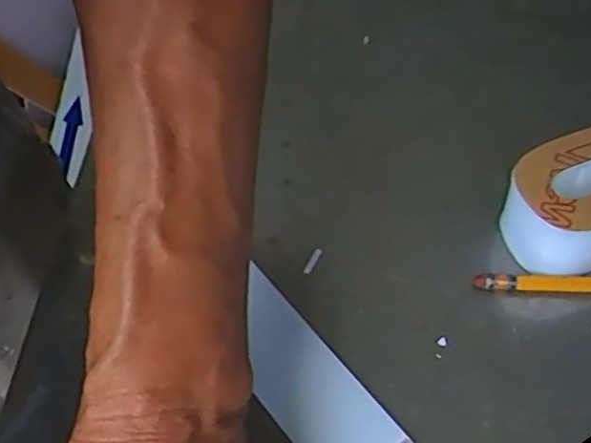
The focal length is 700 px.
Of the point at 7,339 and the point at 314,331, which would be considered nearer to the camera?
the point at 314,331

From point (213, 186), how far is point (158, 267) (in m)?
0.032

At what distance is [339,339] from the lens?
1.043 feet

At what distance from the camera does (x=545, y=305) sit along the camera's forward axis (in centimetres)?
33.1

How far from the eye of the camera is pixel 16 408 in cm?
31.5

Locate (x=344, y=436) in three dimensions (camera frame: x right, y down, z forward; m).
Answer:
(0.021, 0.091, 0.294)

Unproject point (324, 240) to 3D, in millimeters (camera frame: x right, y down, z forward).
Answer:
(15, 10, 356)

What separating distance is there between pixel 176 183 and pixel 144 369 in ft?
0.198

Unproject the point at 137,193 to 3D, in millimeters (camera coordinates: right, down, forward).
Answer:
(-51, -9, 228)

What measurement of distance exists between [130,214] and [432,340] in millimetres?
160

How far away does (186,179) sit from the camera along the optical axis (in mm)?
230

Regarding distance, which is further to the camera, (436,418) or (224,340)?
(436,418)

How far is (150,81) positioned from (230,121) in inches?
1.13

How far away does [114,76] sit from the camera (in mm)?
230

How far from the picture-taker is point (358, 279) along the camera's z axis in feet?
1.116

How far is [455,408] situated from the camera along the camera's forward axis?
30.1cm

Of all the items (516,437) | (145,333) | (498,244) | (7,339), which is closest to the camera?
(145,333)

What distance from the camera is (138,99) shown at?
8.96 inches

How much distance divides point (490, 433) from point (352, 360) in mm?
66

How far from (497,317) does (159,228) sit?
0.178m

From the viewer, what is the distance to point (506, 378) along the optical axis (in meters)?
0.310

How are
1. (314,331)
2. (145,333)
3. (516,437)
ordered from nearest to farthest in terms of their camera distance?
(145,333), (516,437), (314,331)

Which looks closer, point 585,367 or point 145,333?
point 145,333
